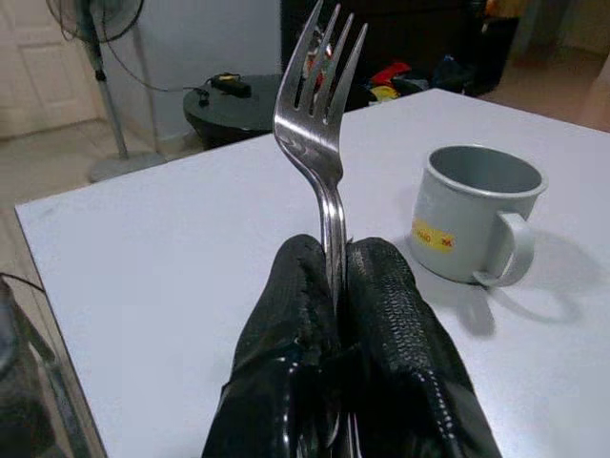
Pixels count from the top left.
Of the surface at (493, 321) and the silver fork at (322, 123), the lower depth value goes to the silver fork at (322, 123).
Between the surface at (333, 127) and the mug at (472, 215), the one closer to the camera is the surface at (333, 127).
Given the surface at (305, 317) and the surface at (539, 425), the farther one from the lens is the surface at (539, 425).
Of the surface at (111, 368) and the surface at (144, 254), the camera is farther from the surface at (144, 254).
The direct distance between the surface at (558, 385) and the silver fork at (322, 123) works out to 23.0 cm.
